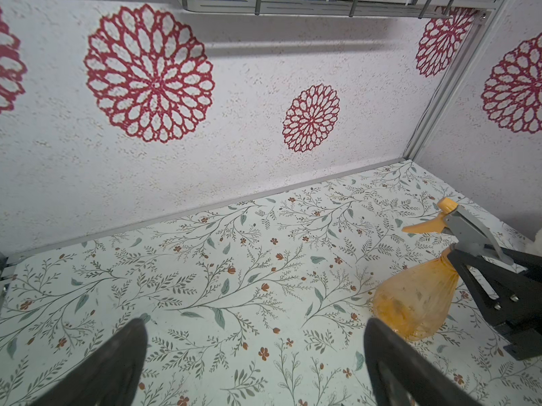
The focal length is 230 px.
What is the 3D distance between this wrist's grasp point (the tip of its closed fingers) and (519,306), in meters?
0.304

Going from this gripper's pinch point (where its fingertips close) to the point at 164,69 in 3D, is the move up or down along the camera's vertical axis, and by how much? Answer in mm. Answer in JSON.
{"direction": "up", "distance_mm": 262}

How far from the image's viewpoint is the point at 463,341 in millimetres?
405

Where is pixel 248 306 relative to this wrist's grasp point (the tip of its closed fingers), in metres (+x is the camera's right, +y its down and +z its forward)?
(-0.037, 0.123, 0.309)

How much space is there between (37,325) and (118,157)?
291mm

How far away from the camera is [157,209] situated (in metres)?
0.537

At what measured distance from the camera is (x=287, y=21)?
1.334 ft

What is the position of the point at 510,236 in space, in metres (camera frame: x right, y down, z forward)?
(0.583, 0.077, 0.590)

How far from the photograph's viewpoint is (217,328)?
1.228ft

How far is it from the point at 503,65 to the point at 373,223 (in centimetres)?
52.2

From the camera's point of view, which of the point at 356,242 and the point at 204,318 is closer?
the point at 204,318

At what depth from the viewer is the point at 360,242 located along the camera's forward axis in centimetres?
52.9

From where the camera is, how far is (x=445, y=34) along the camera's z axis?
579 millimetres

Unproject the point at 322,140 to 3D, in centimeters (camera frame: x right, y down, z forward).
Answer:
(13.7, -15.9, 62.7)

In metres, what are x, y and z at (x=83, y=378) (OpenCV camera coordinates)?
(-0.053, 0.047, 0.062)

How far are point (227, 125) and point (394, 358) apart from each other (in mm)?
475

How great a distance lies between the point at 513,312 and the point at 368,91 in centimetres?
50.0

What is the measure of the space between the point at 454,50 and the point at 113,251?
94.9 centimetres

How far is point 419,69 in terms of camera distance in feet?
2.014

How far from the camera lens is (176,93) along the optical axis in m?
0.403

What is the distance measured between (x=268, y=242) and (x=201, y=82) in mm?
330

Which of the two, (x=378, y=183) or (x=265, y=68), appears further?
(x=378, y=183)

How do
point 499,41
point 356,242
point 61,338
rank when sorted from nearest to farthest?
point 61,338 < point 356,242 < point 499,41

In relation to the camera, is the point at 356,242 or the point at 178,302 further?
the point at 356,242

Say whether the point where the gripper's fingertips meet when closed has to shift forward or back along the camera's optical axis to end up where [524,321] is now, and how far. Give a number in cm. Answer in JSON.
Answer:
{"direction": "forward", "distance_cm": 15.0}

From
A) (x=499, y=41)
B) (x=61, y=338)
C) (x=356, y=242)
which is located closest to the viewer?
(x=61, y=338)

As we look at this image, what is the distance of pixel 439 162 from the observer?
811mm
